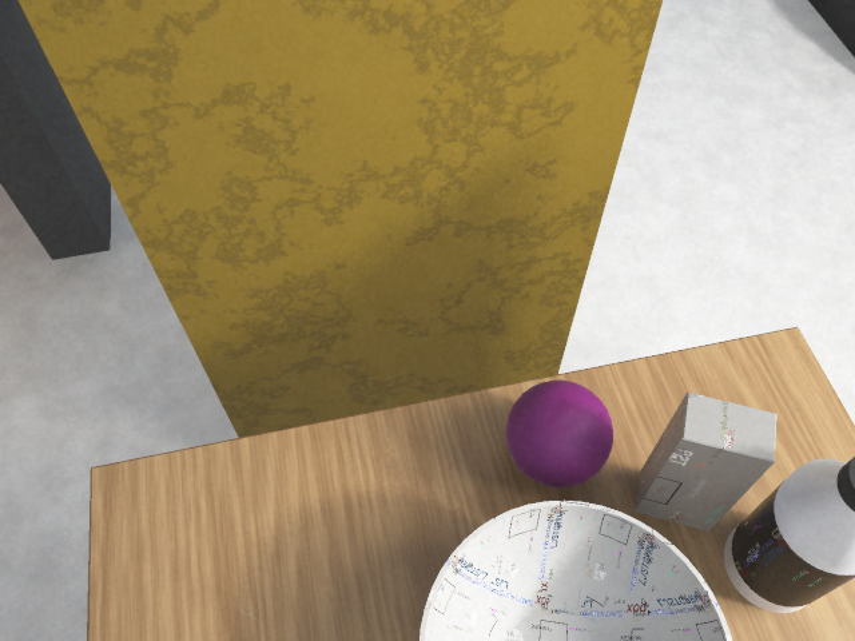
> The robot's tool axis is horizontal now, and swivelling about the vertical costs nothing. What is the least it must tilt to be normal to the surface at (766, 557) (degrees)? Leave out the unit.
0
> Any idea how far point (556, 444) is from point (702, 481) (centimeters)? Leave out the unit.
8.2
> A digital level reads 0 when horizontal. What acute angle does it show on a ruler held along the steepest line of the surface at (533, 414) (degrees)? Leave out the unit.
35
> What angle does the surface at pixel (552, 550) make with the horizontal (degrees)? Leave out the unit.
54
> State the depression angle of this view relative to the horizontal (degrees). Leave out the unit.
57
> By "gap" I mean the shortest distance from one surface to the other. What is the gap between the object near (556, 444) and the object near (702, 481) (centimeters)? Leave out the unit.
2.5
